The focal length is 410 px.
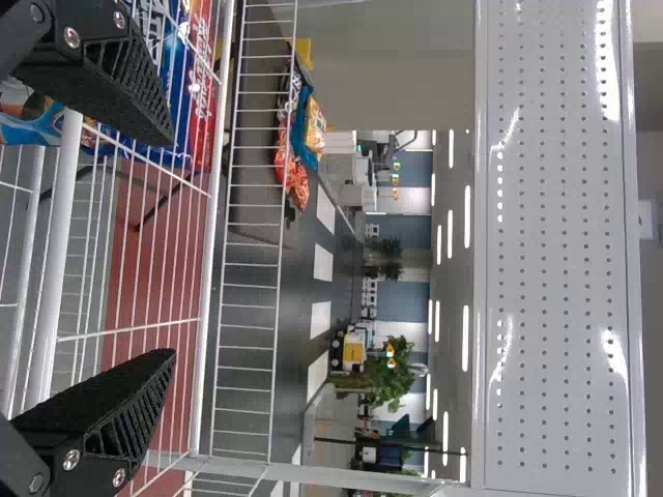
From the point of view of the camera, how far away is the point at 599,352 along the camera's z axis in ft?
1.55

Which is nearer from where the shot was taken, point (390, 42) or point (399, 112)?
point (390, 42)

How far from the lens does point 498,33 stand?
0.52 meters

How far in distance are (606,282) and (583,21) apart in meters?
0.33

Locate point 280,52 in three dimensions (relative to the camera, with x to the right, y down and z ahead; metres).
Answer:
(-0.198, -0.691, 1.444)

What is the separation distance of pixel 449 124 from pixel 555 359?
77.27 inches

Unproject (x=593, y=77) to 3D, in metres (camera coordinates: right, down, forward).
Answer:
(0.318, -0.210, 0.500)

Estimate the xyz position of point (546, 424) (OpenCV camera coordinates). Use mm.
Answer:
(245, 208, 472)

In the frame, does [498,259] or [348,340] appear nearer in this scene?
[498,259]

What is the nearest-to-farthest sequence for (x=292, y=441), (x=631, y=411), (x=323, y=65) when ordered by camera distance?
(x=631, y=411)
(x=323, y=65)
(x=292, y=441)

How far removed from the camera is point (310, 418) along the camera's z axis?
225.07 inches

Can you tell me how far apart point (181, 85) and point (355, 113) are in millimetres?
1757

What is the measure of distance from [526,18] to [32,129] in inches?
24.13

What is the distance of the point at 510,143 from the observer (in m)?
0.50

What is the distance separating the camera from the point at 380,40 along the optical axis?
1631 mm

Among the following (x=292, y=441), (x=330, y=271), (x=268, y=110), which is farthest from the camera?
(x=330, y=271)

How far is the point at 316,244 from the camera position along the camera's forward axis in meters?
6.11

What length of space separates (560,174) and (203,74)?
46.9 centimetres

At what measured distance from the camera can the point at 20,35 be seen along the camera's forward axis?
9.5cm

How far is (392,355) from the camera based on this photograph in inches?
329.88

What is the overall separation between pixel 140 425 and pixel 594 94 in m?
0.58

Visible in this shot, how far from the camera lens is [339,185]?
7.38m

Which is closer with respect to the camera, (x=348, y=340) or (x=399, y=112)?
(x=399, y=112)
